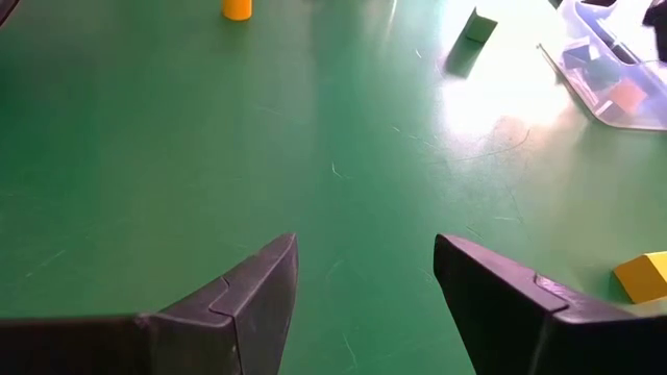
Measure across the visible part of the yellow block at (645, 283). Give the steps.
Physical span ≈ 3.3 cm
Opposite edges: (639, 256), (650, 300)
Span in the image = √((650 − 639)² + (300 − 256)²) = 45 px
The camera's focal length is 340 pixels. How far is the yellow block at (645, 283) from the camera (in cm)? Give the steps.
Distance = focal length × physical span ÷ span in the image = 340 × 3.3 ÷ 45 = 24.9 cm
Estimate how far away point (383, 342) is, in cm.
20.7
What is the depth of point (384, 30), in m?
0.418
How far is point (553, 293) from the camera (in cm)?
6.6
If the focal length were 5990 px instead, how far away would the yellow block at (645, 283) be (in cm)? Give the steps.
Distance = focal length × physical span ÷ span in the image = 5990 × 3.3 ÷ 45 = 439.3 cm
